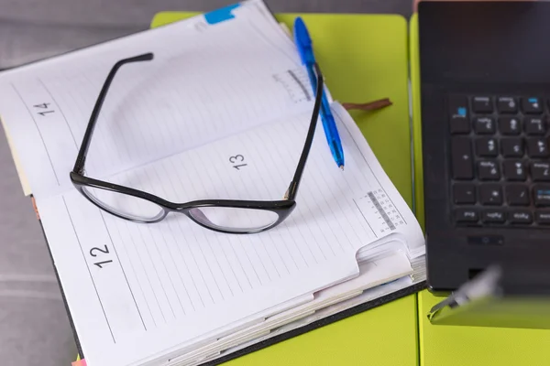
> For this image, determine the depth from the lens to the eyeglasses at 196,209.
56.4 centimeters
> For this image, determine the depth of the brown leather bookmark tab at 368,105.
64.8 centimeters
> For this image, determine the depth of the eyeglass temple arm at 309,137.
59.1 centimeters
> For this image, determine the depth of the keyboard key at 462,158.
56.5 centimeters
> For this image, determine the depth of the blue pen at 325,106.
61.8 centimeters
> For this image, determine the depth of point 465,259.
53.8 centimeters
